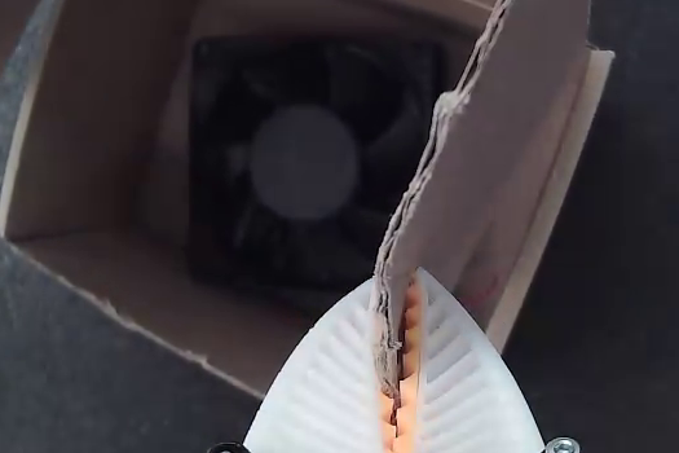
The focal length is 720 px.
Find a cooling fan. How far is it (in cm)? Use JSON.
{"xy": [303, 157], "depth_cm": 25.1}
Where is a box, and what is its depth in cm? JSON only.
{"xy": [106, 100], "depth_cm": 25.2}
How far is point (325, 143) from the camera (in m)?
0.249
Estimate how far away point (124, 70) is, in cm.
25.6
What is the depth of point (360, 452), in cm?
10.5
